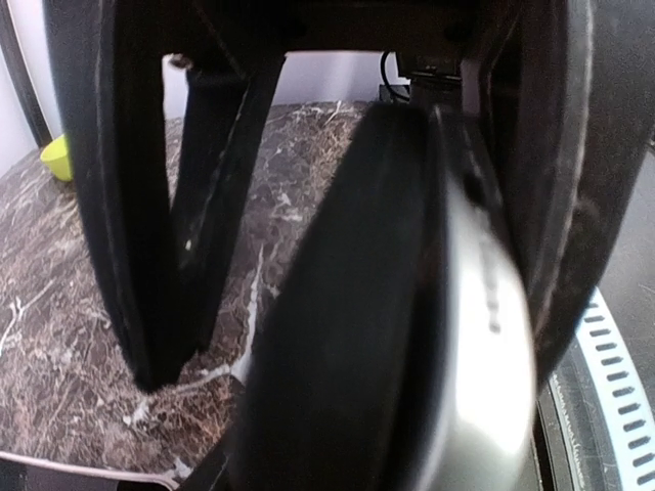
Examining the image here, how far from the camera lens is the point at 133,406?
16.8 centimetres

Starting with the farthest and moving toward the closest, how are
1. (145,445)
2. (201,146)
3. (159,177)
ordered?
(145,445) > (201,146) > (159,177)

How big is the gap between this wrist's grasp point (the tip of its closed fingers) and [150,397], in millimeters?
131

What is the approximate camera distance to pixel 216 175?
0.06 m

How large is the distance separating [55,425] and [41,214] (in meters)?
0.30

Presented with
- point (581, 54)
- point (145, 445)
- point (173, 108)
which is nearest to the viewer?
point (581, 54)

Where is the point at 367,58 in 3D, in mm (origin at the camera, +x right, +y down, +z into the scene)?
(79, -302, 506)

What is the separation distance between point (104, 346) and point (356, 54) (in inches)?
20.53

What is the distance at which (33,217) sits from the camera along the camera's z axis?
1.105ft

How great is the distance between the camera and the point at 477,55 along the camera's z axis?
0.200ft

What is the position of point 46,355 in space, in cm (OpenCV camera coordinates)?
(-19.7, 7.8, 19.2)

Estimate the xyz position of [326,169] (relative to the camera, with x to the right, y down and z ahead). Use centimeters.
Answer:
(0.8, -7.5, 33.5)

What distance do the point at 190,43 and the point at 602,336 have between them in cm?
25.1

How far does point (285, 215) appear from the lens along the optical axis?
28.6cm

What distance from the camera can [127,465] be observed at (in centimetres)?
14.1

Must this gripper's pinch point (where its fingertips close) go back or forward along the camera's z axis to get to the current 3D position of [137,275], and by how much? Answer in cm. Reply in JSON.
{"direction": "back", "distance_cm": 5.3}

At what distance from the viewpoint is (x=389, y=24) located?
66mm

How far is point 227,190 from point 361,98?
0.55m

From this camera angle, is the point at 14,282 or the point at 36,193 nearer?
the point at 14,282

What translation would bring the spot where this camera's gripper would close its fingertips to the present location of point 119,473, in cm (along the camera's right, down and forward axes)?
(-10.0, 5.6, 3.5)

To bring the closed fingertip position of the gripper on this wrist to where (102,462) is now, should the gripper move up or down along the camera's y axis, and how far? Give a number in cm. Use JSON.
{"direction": "down", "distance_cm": 6.3}

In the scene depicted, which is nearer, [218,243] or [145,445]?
[218,243]

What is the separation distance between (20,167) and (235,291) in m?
0.60

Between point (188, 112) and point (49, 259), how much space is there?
0.31m

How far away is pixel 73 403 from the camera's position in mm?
166

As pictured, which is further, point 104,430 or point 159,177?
point 104,430

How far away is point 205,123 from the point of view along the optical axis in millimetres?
69
